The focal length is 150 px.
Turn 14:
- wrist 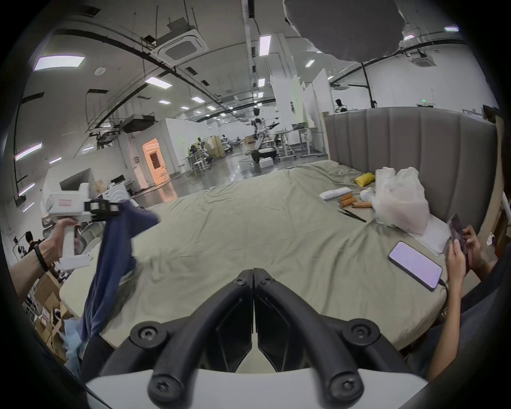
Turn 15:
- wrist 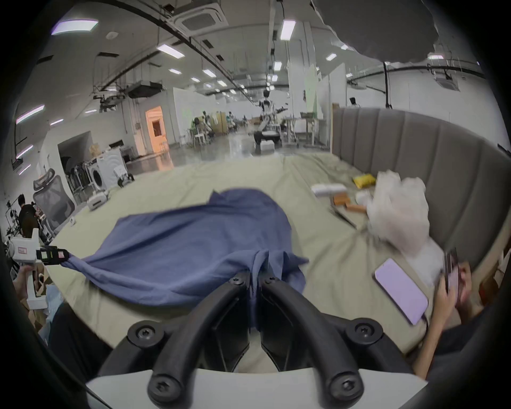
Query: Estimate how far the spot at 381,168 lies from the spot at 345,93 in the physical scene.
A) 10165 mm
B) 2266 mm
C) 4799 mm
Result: B
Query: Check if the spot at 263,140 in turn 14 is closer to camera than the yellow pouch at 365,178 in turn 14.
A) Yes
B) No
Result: B
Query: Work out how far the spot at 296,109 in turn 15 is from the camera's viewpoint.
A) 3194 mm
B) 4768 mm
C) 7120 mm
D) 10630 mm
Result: B
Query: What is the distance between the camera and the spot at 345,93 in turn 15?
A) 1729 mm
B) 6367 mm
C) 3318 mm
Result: A
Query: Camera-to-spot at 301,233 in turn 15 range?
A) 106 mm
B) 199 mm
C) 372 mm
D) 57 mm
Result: C
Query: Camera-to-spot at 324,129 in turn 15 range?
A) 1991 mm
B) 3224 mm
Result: B
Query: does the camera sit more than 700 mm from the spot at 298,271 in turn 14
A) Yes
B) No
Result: B
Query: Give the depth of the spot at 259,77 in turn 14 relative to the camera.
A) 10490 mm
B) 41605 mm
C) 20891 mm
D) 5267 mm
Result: D
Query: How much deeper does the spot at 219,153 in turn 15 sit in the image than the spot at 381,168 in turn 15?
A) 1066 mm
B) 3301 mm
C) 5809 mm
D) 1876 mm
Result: B
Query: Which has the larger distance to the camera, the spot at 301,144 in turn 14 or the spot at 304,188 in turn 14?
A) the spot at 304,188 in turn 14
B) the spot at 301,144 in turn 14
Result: B
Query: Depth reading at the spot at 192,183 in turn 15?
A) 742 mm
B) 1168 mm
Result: A
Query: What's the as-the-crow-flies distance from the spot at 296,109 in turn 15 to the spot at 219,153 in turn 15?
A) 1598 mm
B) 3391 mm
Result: B
